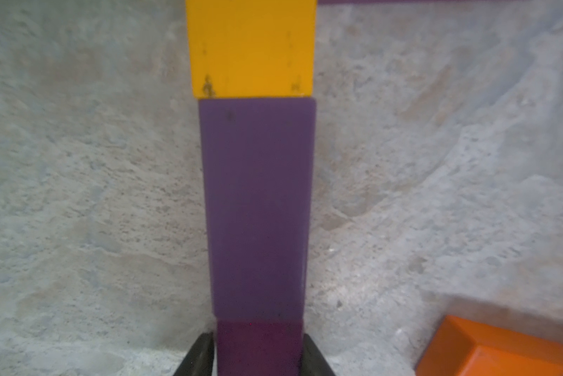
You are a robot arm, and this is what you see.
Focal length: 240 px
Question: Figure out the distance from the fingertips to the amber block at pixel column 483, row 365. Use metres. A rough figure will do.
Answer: I estimate 0.08 metres.

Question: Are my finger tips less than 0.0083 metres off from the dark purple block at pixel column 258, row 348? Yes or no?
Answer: no

